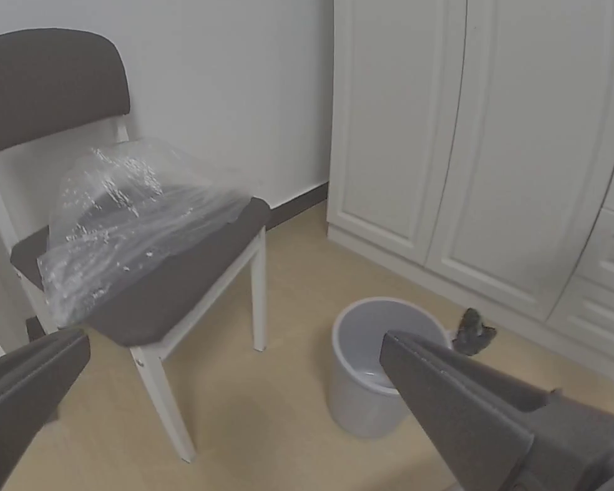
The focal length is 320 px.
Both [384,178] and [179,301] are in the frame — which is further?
[384,178]

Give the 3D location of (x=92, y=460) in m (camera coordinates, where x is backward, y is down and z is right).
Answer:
(-0.543, 0.491, -0.420)

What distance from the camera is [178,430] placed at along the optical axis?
1.695 feet

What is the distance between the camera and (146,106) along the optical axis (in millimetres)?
718

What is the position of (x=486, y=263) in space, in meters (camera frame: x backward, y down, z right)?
(-0.904, 0.066, 0.514)

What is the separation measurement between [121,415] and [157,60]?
2.941 feet

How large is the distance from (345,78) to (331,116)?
0.44 m

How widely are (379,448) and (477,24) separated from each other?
3.161ft

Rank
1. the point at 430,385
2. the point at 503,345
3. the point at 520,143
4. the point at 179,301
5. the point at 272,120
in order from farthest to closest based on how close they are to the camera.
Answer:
the point at 272,120 → the point at 503,345 → the point at 520,143 → the point at 179,301 → the point at 430,385

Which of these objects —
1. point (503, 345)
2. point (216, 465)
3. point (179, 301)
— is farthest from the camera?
point (503, 345)

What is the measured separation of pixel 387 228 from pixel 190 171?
732 millimetres

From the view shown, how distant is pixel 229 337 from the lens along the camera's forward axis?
0.89 meters

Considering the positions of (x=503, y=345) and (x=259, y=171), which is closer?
(x=503, y=345)

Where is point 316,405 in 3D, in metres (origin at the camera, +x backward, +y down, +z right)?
(-0.747, 0.376, 0.034)

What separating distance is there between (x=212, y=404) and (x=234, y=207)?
0.48m

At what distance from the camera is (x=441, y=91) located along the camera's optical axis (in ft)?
2.50

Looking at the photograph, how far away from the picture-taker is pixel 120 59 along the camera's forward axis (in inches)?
21.73

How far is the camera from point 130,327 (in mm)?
348

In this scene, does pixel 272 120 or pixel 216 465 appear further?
pixel 272 120

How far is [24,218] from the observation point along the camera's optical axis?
1.937ft

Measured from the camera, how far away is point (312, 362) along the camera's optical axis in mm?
849

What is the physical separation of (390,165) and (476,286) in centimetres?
44.4

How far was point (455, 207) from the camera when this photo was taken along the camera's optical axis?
0.89 meters
